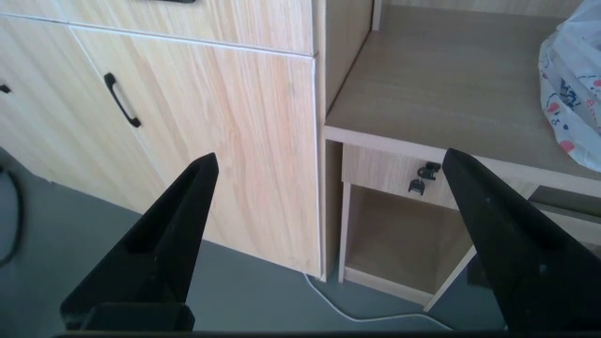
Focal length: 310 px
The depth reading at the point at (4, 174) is 131.2 cm.
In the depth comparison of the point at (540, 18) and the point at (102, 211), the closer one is the point at (540, 18).
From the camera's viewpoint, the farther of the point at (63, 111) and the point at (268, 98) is the point at (63, 111).
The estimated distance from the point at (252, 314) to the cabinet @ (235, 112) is 67.2 cm.
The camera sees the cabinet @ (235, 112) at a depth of 50.9 cm.
